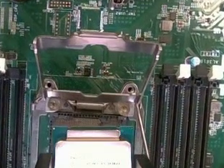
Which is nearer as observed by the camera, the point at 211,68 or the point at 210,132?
the point at 211,68

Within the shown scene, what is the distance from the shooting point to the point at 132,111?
191 millimetres

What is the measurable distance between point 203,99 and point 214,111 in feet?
0.044

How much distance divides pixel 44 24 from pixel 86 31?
0.028 metres

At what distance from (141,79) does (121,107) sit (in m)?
0.024

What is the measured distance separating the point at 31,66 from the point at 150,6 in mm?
89

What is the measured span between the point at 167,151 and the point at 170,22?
86 mm

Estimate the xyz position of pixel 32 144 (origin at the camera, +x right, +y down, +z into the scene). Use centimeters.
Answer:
(-5.4, 4.2, 18.7)

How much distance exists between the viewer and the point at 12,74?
0.550ft

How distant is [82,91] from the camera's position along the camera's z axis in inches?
7.51

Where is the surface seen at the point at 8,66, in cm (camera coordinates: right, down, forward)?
(-7.0, -1.2, 18.3)

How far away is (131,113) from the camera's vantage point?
7.50 inches

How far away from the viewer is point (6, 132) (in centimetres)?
18.3

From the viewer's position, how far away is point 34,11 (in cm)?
18.4

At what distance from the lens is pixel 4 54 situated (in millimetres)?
183

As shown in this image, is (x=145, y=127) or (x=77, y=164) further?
(x=145, y=127)

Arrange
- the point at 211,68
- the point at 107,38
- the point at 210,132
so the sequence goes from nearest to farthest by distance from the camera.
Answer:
1. the point at 107,38
2. the point at 211,68
3. the point at 210,132

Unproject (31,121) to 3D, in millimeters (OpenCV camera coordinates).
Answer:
(-54, 25, 186)

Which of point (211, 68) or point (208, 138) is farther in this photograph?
point (208, 138)

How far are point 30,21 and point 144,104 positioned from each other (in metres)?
0.096

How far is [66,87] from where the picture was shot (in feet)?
0.622

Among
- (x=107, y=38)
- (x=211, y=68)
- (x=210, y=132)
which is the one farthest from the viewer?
(x=210, y=132)

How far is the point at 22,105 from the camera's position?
185 millimetres
